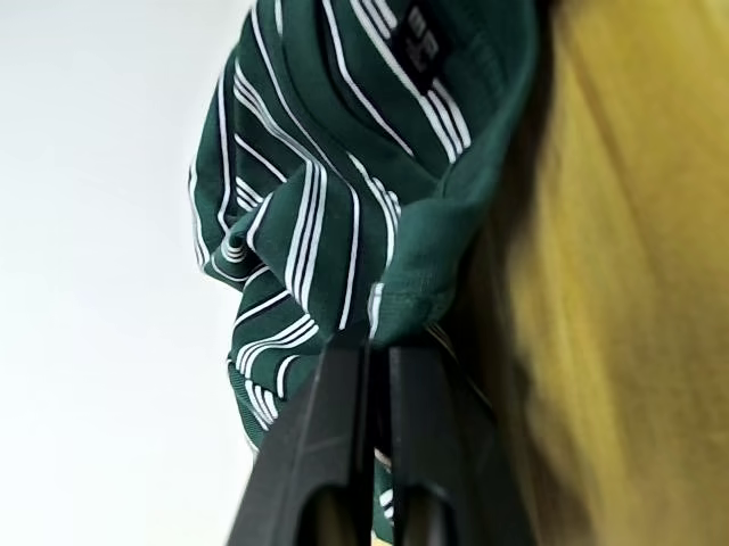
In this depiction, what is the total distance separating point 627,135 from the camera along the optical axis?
0.067 meters

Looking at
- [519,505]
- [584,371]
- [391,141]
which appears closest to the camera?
[519,505]

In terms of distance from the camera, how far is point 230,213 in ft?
0.528

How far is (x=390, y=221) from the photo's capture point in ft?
0.370

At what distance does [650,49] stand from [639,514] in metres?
0.087

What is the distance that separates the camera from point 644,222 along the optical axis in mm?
64

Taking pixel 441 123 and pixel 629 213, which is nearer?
pixel 629 213

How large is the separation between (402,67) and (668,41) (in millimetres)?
57

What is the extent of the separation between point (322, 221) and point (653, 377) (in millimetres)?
99

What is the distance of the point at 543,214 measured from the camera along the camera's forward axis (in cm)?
8.1

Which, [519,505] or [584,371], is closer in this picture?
[519,505]

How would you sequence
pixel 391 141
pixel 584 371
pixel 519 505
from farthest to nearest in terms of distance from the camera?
1. pixel 391 141
2. pixel 584 371
3. pixel 519 505

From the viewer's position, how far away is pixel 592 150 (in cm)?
7.2

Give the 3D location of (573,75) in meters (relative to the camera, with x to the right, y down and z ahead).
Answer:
(0.045, -0.049, 0.076)

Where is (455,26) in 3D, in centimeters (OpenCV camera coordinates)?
(2.1, -6.4, 8.3)

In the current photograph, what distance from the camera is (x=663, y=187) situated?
0.061m

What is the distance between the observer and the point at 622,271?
67mm

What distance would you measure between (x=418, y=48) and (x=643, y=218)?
0.067 m

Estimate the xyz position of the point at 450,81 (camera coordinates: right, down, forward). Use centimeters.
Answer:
(2.1, -5.5, 9.0)

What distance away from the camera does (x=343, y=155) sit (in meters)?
0.118

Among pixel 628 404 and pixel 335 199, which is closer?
pixel 628 404

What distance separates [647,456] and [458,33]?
99 mm
